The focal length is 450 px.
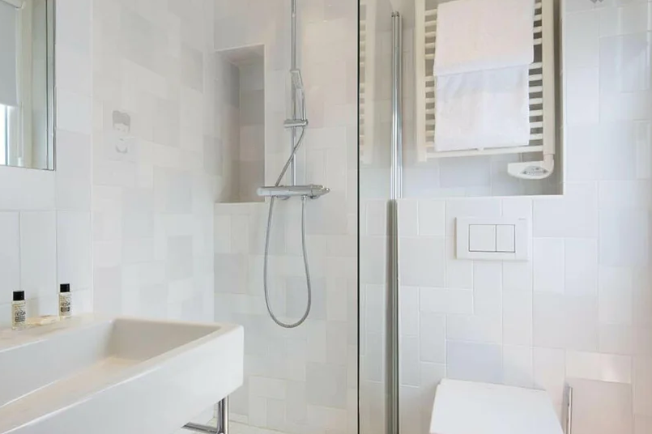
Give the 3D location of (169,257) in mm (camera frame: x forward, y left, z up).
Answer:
(1760, 625, -162)

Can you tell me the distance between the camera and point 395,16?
198 centimetres

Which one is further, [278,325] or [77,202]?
[278,325]

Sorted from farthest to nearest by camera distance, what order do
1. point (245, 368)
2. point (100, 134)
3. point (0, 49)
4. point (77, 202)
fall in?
point (245, 368) → point (100, 134) → point (77, 202) → point (0, 49)

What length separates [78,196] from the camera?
1196 millimetres

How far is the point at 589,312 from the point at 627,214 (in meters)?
0.37

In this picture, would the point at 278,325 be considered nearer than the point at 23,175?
No

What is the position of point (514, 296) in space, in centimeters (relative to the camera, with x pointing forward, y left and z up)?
(177, -70, -30)

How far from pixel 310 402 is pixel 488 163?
1.22 meters

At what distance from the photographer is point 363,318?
1.60 metres

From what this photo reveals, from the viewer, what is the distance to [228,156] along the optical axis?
6.48 feet

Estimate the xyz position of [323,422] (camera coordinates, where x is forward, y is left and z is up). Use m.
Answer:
(1.73, 0.01, -0.77)

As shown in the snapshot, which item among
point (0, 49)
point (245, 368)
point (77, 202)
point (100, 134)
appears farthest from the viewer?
point (245, 368)

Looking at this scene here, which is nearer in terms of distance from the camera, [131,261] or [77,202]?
[77,202]

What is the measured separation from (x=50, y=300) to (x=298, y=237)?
93 centimetres

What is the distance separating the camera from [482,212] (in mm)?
1787

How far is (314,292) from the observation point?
176 cm

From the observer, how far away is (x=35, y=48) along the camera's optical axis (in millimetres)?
1090

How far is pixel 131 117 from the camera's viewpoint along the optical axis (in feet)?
5.15

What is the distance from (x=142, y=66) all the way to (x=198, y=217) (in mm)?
641

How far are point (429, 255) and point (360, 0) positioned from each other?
99 cm

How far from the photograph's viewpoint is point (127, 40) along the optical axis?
5.10 feet

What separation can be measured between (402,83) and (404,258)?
78 cm
